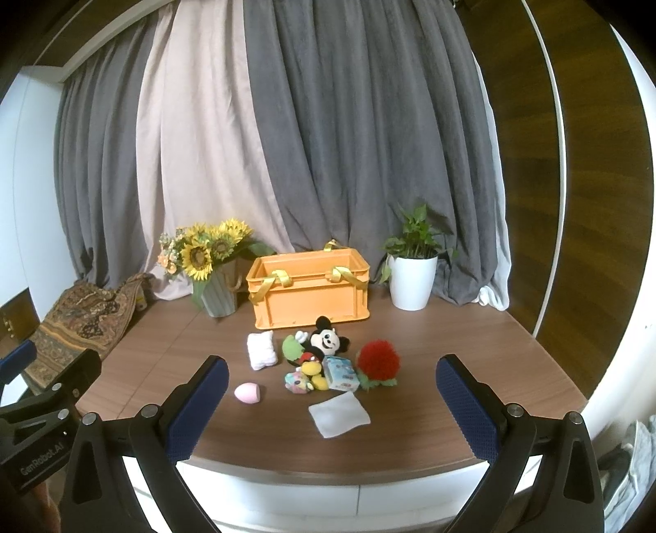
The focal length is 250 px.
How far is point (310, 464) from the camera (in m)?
0.28
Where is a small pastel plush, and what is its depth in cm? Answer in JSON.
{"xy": [297, 381], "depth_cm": 39.1}
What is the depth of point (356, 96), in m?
0.54
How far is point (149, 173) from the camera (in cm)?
62.7
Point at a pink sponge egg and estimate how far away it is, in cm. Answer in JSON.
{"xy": [246, 392], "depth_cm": 38.3}
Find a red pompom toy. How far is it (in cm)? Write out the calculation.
Location: (378, 361)
Opposite edges: (355, 368), (400, 360)
Size in the image = sqrt((400 - 355)**2 + (368 - 360)**2) = 46 px
True size ~ 8.1 cm
Depth = focal length * true size / size in the image = 250 * 8.1 / 46 = 44.0 cm
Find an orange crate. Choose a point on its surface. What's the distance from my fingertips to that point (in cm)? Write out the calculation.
Where the fingertips would meet: pixel (333, 351), depth ~ 12.9 cm
Orange crate: pixel (309, 289), depth ~ 58.4 cm
Ahead = object depth - fingertip depth = 58.4 - 12.9 = 45.5 cm
Right of the fingertips ~ -5.2 cm
Down from the fingertips ~ -1.9 cm
Distance = sqrt(ahead**2 + right**2 + down**2) = sqrt(45.5**2 + (-5.2)**2 + (-1.9)**2) = 45.8 cm
